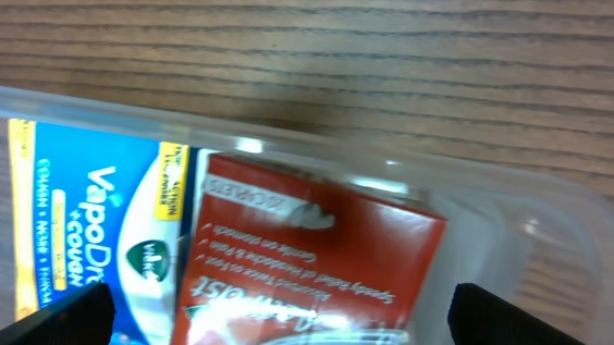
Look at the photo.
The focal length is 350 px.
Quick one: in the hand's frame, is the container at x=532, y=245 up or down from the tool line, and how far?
2.9 cm down.

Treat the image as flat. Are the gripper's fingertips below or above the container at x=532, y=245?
Below.

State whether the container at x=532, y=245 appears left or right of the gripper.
right

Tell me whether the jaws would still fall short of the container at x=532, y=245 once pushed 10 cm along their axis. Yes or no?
No.

